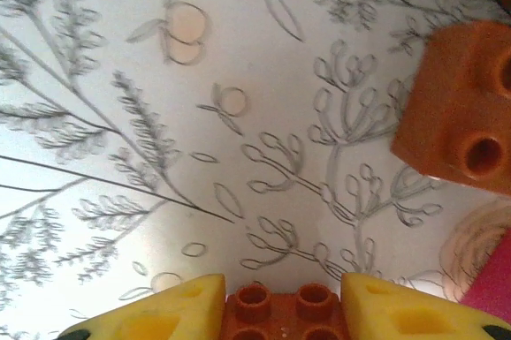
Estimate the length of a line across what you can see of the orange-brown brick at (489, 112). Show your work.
Physical size ~ 3.1 cm
Opposite edges: (471, 186), (510, 28)
Apparent size = sqrt((510 - 471)**2 + (186 - 28)**2) = 163 px
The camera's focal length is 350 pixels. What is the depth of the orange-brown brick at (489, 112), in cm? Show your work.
Distance = focal length * physical size / apparent size = 350 * 3.1 / 163 = 6.7 cm
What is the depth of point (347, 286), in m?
0.084
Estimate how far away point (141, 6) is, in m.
0.076
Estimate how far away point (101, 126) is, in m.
0.083
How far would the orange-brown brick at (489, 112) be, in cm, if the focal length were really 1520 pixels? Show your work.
Distance = focal length * physical size / apparent size = 1520 * 3.1 / 163 = 28.9 cm
